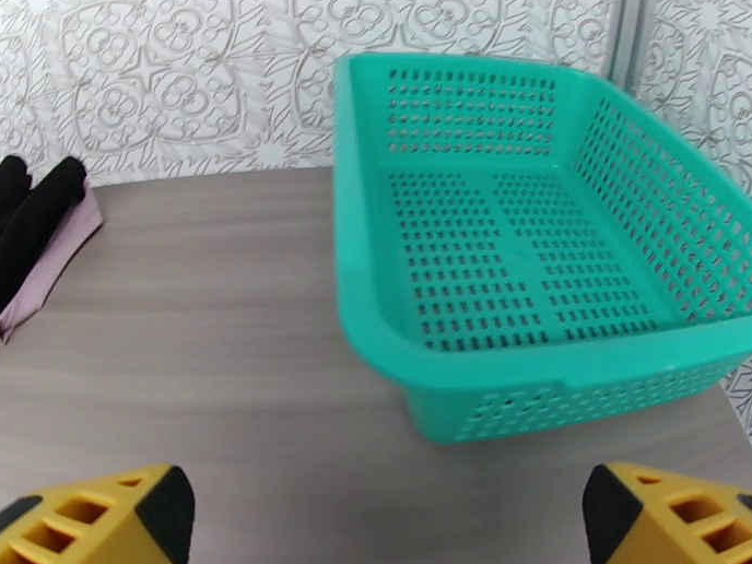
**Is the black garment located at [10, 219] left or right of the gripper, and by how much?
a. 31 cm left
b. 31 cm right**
a

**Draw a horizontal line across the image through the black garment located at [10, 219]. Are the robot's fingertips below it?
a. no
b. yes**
b

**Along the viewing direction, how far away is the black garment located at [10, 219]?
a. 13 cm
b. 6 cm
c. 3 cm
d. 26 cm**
d

